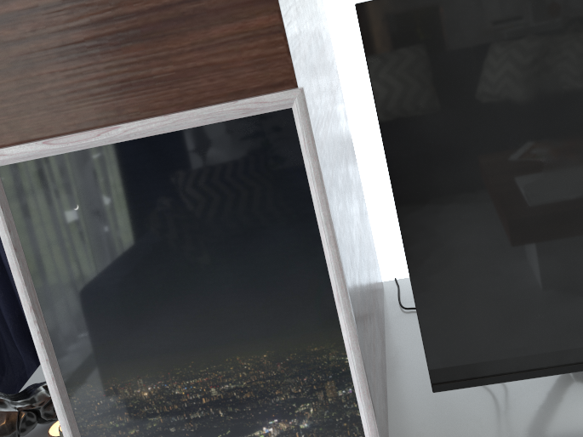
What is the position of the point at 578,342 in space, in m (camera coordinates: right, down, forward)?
(0.50, 0.21, 1.31)

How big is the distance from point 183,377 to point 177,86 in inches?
18.1

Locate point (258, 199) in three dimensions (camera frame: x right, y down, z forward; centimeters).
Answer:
(-5, -3, 110)

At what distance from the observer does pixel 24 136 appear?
44.0 inches

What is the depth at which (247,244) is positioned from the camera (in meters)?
1.12

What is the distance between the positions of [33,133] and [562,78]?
811mm

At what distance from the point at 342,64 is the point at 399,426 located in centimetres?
141

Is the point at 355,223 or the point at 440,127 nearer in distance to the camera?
the point at 440,127

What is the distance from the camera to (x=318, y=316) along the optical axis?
1147 mm

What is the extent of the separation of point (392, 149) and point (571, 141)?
0.93 feet

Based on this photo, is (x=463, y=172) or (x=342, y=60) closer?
(x=463, y=172)

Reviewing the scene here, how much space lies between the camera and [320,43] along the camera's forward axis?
150cm

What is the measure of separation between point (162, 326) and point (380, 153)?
1.57m

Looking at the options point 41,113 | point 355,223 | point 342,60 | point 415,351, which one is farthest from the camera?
point 342,60

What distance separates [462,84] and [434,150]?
12cm

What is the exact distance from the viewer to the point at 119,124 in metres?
1.08

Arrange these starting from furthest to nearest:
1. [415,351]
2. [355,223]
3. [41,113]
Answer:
[415,351], [355,223], [41,113]

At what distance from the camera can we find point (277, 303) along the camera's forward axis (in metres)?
1.15

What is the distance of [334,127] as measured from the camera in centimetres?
148

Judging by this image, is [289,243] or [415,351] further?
[415,351]

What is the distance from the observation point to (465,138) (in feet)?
3.95

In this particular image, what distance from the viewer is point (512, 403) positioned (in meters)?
1.43

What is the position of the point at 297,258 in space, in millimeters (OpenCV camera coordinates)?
(9, 58, 1122)
